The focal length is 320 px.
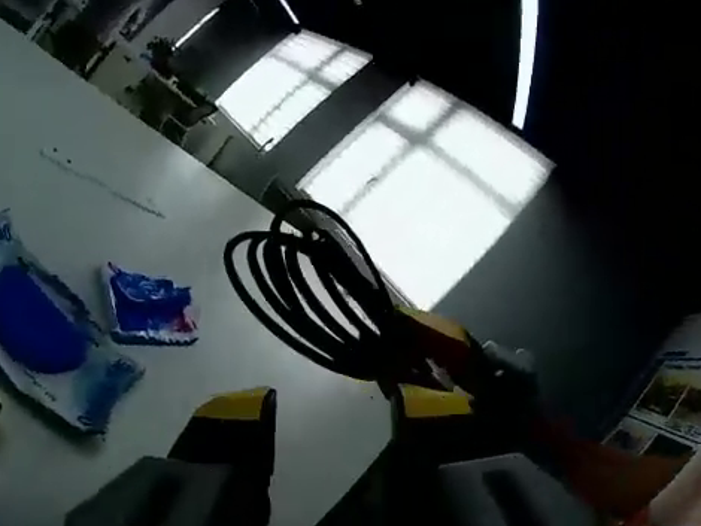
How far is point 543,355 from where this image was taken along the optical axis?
6.377 feet

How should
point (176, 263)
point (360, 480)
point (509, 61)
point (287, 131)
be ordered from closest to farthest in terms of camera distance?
1. point (360, 480)
2. point (176, 263)
3. point (509, 61)
4. point (287, 131)

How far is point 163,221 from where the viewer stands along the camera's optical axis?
1.697 feet

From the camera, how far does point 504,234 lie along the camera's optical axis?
91.11 inches

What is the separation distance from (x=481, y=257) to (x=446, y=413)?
246.6 cm

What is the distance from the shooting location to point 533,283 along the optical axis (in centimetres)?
212.6

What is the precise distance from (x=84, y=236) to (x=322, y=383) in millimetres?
474

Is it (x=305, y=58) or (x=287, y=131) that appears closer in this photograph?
(x=287, y=131)

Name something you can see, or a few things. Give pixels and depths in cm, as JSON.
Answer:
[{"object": "white table", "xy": [146, 254], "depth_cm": 40.1}]

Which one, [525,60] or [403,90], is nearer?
[525,60]

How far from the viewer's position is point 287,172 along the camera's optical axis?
3.192 meters

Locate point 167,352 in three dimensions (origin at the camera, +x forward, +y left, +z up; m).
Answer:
(0.301, 0.204, -0.104)

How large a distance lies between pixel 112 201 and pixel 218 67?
5316mm

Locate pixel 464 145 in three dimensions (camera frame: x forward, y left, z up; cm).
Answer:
(263.4, -106.9, 107.7)

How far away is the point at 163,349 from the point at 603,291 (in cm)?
272.0

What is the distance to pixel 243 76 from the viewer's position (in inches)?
156.79

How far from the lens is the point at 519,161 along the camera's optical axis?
2.414m

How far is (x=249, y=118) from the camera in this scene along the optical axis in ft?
12.106
